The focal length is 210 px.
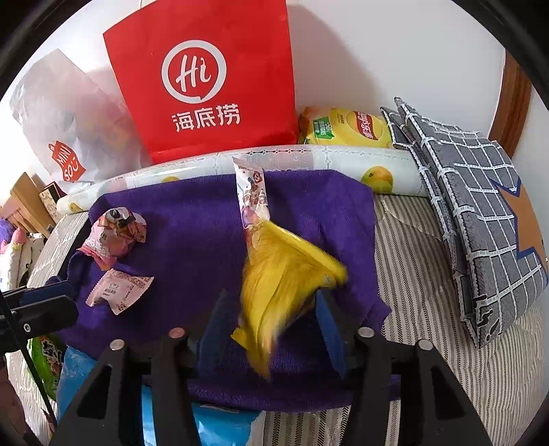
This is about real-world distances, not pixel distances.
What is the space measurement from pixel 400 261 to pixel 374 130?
20.7 centimetres

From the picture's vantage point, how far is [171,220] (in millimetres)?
229

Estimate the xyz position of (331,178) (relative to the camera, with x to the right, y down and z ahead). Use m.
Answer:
(0.062, -0.061, 0.204)

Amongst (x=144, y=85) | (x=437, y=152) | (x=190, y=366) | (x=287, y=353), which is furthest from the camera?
(x=144, y=85)

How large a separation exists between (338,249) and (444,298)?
123 mm

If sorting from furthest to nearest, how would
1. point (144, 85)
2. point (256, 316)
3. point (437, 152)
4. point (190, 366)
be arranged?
point (144, 85)
point (437, 152)
point (256, 316)
point (190, 366)

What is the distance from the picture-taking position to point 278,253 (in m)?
0.131

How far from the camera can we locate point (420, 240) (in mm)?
190

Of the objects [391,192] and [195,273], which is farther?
[391,192]

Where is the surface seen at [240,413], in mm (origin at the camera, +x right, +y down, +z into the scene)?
(-16, 91, 81)

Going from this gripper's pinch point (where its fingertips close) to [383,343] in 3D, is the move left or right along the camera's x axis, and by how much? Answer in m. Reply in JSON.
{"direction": "right", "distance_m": 0.042}

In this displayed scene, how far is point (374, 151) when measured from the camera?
21.2cm

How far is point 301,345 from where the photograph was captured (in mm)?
137

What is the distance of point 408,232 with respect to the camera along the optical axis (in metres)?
0.198

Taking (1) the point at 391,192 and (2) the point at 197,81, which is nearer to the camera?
(2) the point at 197,81

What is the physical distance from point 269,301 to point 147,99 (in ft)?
0.927

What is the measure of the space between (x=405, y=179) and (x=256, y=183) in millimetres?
175

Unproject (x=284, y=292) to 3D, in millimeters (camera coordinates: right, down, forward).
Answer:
(7, 29, 113)

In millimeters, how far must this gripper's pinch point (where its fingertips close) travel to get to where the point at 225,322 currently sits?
39

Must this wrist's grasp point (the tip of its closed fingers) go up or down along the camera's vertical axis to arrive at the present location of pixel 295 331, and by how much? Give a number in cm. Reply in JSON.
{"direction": "down", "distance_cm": 3.2}

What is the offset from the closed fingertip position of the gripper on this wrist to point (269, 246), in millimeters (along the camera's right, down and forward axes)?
(-2, -31, 9)

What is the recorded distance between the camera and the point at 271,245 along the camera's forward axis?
0.139m

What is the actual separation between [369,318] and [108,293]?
214 mm

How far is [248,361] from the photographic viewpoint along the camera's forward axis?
0.133 m

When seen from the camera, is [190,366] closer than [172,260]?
Yes

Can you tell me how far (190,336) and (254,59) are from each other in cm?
23.9

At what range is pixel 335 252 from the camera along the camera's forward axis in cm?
16.8
